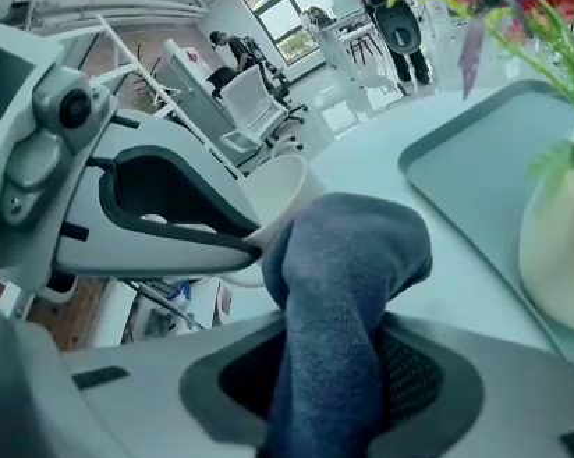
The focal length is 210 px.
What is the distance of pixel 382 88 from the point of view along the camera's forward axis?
167.8cm

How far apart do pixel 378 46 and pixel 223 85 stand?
2551 mm

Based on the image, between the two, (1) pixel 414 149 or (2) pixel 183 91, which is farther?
(2) pixel 183 91

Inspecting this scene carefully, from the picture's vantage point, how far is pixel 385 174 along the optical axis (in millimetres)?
207

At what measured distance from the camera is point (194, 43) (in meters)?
2.973

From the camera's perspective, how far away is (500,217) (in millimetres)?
106

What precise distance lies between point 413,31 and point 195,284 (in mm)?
2420

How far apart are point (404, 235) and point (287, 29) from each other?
16.662ft

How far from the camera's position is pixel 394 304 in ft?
0.446

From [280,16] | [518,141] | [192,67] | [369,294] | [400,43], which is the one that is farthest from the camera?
[280,16]

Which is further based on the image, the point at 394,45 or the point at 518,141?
the point at 394,45

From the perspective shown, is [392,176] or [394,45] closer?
[392,176]

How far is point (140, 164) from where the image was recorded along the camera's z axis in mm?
104

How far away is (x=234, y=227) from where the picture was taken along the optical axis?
12.4 cm

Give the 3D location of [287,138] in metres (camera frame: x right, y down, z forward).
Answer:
(-0.014, -0.910, 2.020)

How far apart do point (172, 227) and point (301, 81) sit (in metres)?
4.547

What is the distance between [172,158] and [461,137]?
26.0 centimetres

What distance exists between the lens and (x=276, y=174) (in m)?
0.171

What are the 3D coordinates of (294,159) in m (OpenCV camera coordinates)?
(0.005, -0.052, 0.153)

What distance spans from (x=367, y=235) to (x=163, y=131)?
0.415ft

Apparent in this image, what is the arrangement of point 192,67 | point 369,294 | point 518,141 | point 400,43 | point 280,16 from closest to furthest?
point 369,294, point 518,141, point 400,43, point 192,67, point 280,16

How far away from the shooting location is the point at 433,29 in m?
1.835

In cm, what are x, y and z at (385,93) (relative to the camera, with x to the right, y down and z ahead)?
(88.5, -127.3, 159.0)
